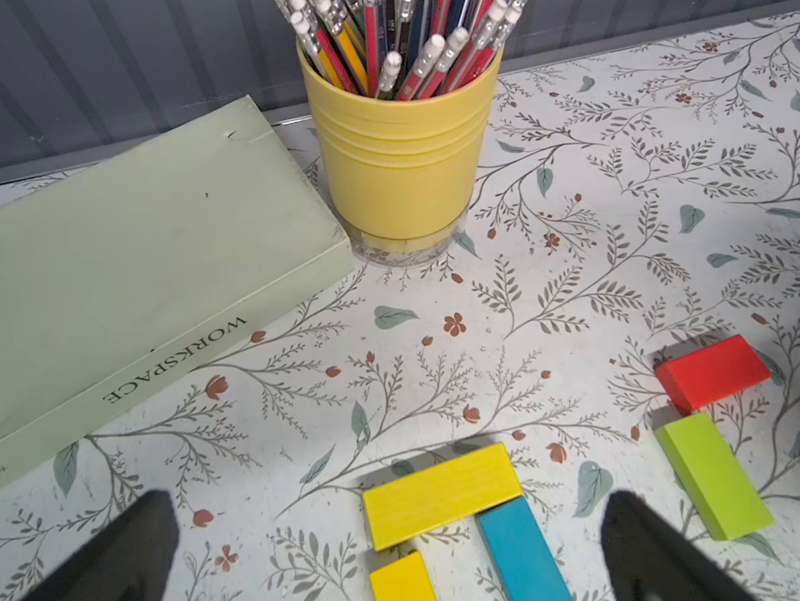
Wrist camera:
Input: What's the left-right separation from the fingertips to the pale green book near (85,292)? In cm, please. Format: JSON Positive means right.
Output: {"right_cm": -20.4}
Input: Does the TCP fall short of the yellow block near (474,482) after 9 centimeters along its heading? Format: JSON
Output: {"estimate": true}
Input: How much more must the gripper move forward for its fingers to be level with the red block near (719,370)? In cm, please. Format: JSON
Output: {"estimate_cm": 16.5}
Input: Would the gripper have to move left or right to meet the red block near (719,370)? Format: JSON
Output: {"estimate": "right"}
Input: Figure out whether the yellow block near (474,482) lies left or right of the hand. Format: JSON
Output: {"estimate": "right"}
Input: What is the projected distance from the fingertips to the pale green book near (85,292) along the approach direction? In cm, please. Format: JSON
Output: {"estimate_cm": 20.0}
